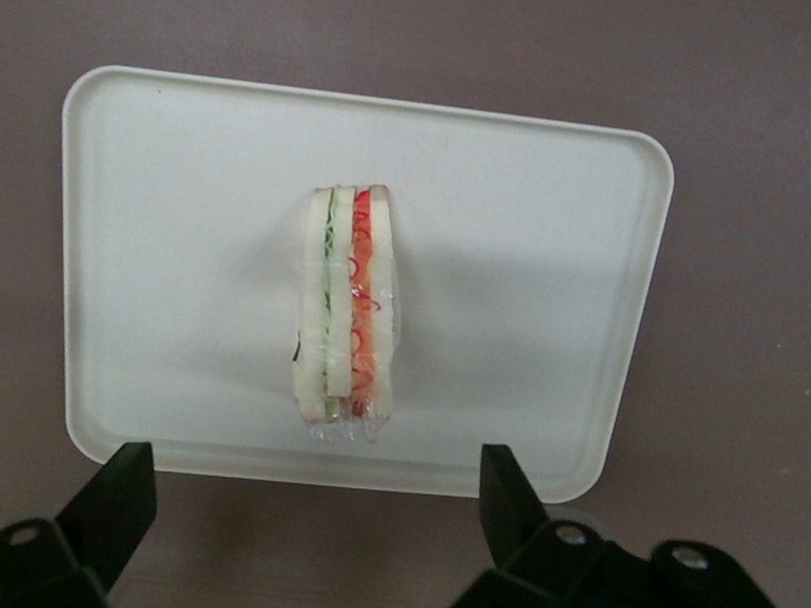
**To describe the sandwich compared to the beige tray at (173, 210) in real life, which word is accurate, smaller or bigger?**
smaller

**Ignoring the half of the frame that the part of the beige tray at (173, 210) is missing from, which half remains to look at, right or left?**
left

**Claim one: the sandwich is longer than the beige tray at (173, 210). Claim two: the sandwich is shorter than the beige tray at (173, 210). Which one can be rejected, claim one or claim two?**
claim one

